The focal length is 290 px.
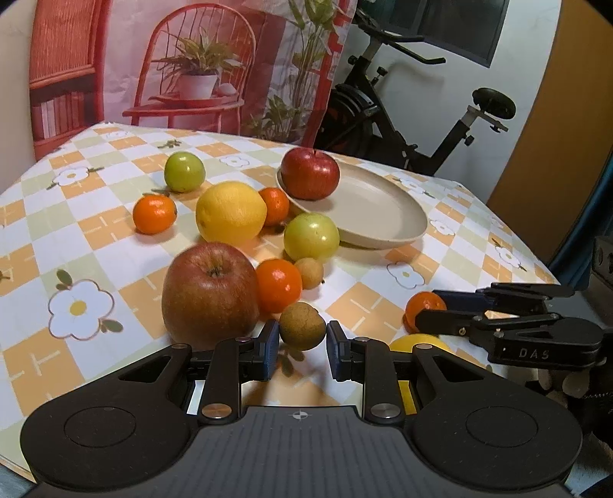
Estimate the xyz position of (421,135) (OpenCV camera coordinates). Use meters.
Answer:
(0.655, -0.671, 1.360)

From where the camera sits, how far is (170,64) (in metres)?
0.63

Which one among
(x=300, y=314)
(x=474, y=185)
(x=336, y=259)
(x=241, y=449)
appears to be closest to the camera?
(x=241, y=449)

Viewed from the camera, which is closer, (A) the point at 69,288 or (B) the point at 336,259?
(A) the point at 69,288

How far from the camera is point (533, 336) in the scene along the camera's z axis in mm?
131

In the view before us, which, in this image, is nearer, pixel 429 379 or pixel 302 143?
pixel 429 379

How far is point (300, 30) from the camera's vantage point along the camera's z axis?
2.838 feet

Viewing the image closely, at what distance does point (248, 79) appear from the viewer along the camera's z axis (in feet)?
2.88

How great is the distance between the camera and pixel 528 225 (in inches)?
28.59

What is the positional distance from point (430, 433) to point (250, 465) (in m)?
0.04

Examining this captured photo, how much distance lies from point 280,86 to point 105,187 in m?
0.96

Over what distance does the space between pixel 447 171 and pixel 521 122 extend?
522 millimetres

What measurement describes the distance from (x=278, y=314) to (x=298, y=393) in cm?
6.0

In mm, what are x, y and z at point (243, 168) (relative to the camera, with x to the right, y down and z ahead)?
(-80, -126, 381)

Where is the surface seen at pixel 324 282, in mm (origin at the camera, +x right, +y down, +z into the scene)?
(20, 20, 236)

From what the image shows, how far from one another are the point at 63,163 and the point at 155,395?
1.392 feet

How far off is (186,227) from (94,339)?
13.9cm

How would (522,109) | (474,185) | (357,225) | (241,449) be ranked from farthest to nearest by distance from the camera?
(474,185) > (522,109) > (357,225) > (241,449)

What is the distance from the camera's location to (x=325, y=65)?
108.9 cm

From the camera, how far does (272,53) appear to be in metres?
0.86

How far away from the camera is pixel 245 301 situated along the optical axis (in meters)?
0.15

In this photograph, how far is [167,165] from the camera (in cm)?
27.3

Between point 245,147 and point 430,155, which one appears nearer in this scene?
point 245,147
